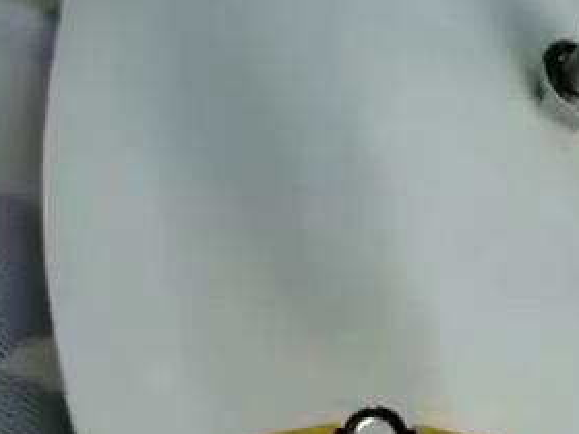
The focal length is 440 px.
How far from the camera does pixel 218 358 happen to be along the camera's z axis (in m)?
0.14

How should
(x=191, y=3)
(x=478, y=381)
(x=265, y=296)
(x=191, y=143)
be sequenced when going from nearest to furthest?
1. (x=478, y=381)
2. (x=265, y=296)
3. (x=191, y=143)
4. (x=191, y=3)

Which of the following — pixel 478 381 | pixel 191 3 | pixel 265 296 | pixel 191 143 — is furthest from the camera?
pixel 191 3

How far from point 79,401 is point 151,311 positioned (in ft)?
0.17

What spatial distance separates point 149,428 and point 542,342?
5.64 inches

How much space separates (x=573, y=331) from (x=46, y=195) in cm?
22.1

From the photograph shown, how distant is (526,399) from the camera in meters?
0.12

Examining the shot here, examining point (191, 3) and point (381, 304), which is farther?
point (191, 3)

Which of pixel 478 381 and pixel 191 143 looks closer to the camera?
pixel 478 381

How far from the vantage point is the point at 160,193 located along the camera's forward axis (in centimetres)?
16.7

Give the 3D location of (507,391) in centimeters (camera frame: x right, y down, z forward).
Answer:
(7.0, 5.8, 12.3)

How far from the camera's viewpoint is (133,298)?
0.16m

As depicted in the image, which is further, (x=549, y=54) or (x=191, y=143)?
(x=191, y=143)

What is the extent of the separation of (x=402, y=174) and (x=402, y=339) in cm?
5.7

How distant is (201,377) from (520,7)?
0.655ft

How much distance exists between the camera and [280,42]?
0.573 feet

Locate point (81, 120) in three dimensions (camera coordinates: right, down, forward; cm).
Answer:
(-9.8, -4.5, 18.6)

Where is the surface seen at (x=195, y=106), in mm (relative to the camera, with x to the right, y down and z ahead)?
(-39, -45, 174)

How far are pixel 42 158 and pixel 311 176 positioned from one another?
0.440 ft

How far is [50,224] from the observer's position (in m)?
0.17

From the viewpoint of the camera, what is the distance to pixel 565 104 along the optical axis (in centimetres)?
12.9

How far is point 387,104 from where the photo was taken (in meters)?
0.16

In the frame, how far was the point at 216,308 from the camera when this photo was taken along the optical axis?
15.0 centimetres
